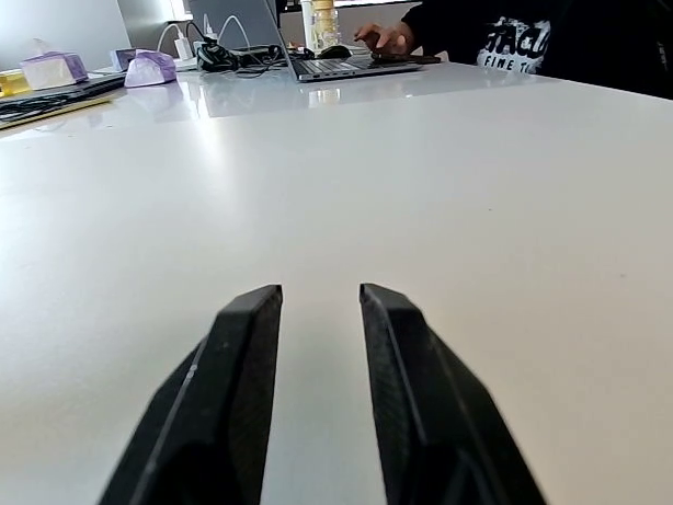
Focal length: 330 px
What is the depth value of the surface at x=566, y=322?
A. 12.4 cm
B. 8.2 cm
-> A. 12.4 cm
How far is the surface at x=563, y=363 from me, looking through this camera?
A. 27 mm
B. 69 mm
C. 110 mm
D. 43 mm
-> C. 110 mm
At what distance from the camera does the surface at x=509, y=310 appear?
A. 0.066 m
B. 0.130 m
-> B. 0.130 m
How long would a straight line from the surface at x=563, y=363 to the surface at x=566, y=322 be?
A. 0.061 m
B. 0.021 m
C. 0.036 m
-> B. 0.021 m
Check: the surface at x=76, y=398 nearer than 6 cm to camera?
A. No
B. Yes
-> A. No
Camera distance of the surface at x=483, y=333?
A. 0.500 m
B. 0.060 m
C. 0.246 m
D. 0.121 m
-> D. 0.121 m
